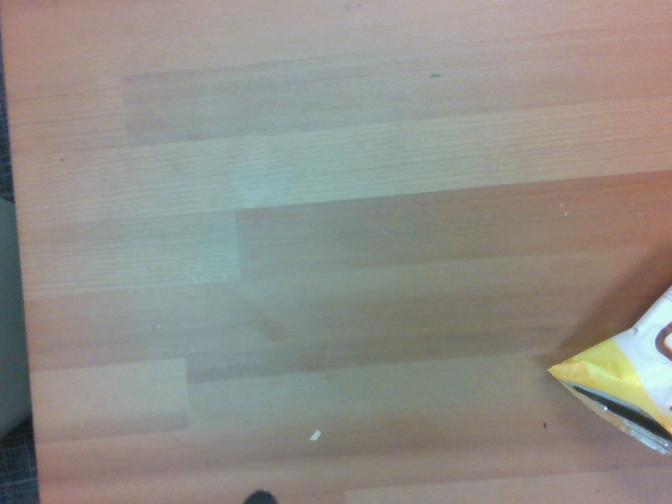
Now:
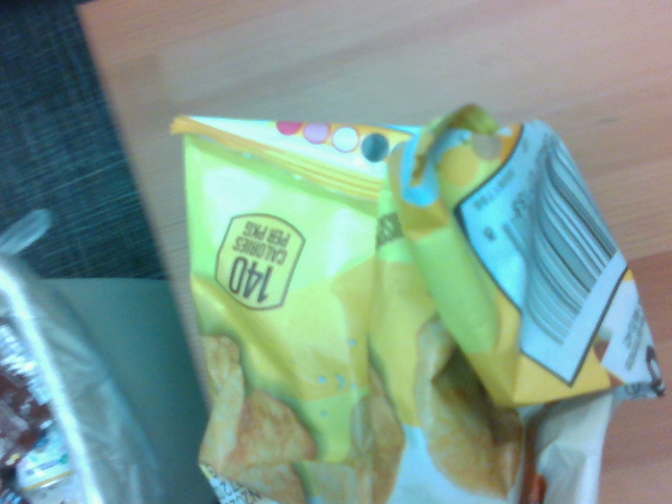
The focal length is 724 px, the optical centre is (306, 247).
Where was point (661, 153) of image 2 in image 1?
[462, 107]
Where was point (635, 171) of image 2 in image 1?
[440, 118]
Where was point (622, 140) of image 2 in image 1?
[434, 91]
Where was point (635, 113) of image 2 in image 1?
[448, 70]
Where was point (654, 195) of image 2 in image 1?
[451, 141]
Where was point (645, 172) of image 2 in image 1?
[447, 121]
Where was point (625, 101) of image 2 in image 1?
[443, 58]
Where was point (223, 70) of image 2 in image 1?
out of view
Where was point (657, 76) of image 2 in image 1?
[470, 43]
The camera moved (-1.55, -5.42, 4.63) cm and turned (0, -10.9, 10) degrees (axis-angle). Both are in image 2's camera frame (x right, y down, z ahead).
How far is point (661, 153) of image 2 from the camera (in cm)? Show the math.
Same point in image 1: (462, 107)
Lens distortion: small
Corrected for the turn = (462, 107) rotated by (0, 10.9, -10) degrees = (584, 60)
Shift in y = 60 - 153 = -93 px
Pixels from centre = 60 - 247 = -187 px
Depth = (focal length * move down - pixels from centre * move ahead) / shift = (724 * (-5.42) - (-187) * 4.63) / (-93) = (-3924.08 - (-865.81)) / (-93) = -3058.27 / (-93) = 32.9 cm
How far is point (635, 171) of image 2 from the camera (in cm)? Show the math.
Same point in image 1: (440, 118)
Lens distortion: small
Corrected for the turn = (440, 118) rotated by (0, 10.9, -10) degrees = (562, 76)
Shift in y = 76 - 171 = -95 px
Pixels from centre = 76 - 247 = -171 px
Depth = (focal length * move down - pixels from centre * move ahead) / shift = (724 * (-5.42) - (-171) * 4.63) / (-95) = (-3924.08 - (-791.73)) / (-95) = -3132.35 / (-95) = 33.0 cm
